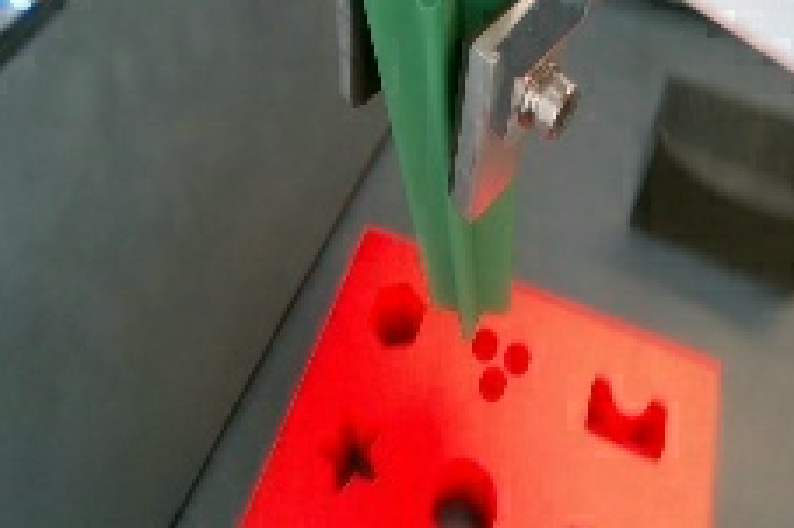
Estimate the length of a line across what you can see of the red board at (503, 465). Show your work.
Real span ≈ 24.2 cm
Edges: (270, 455), (710, 475)
Apparent span = √((710 - 270)² + (475 - 455)²) = 440 px
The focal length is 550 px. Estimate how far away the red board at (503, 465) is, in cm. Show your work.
Distance = focal length × real span / apparent span = 550 × 24.2 / 440 = 30.2 cm
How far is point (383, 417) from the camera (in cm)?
32.0
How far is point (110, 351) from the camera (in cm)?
33.0
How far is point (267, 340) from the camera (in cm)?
39.7
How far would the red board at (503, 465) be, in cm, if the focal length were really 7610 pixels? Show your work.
Distance = focal length × real span / apparent span = 7610 × 24.2 / 440 = 418.6 cm
